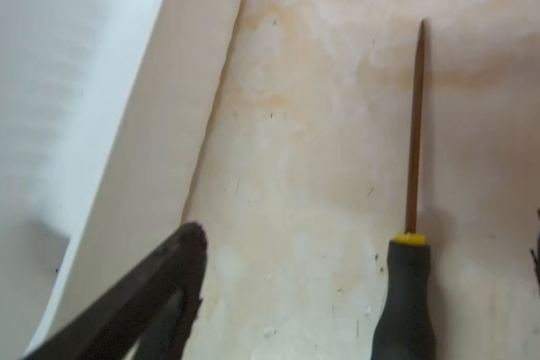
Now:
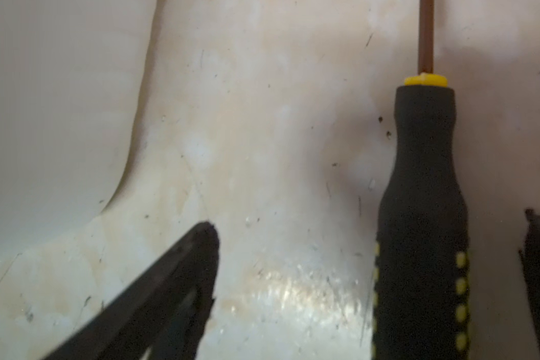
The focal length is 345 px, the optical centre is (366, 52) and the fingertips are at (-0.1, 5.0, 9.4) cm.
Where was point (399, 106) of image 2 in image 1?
[390, 255]
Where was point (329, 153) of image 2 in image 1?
[335, 281]
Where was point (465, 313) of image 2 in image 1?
out of view
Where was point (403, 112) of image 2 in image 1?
[394, 264]
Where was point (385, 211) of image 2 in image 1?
[378, 337]
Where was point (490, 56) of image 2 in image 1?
[457, 218]
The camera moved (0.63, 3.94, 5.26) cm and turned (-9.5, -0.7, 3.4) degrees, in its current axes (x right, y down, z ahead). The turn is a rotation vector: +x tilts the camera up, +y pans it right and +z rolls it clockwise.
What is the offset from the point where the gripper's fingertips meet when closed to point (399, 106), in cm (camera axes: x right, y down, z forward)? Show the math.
In image 1: (390, 255)
Lens distortion: small, but non-square pixels can throw off triangulation
Estimated depth ≈ 9.9 cm
Right of the camera = (x − centre x) × depth / focal length = (399 − 366) × 9.9 / 345 = 0.9 cm
Down from the camera = (y − centre y) × depth / focal length = (106 − 52) × 9.9 / 345 = 1.5 cm
From the fingertips = (right, down, depth) − fingertips = (0.9, 1.5, 9.9) − (-0.1, 5.0, 9.4) = (1.0, -3.5, 0.5) cm
Between the fingers? no
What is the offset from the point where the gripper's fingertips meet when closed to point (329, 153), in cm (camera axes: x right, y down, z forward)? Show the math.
In image 1: (335, 281)
Lens distortion: small, but non-square pixels can throw off triangulation
Estimated depth ≈ 12.5 cm
Right of the camera ≈ -1.3 cm
Down from the camera ≈ 3.5 cm
From the fingertips = (right, down, depth) − fingertips = (-1.3, 3.5, 12.5) − (-0.1, 5.0, 9.4) = (-1.2, -1.5, 3.1) cm
Between the fingers? no
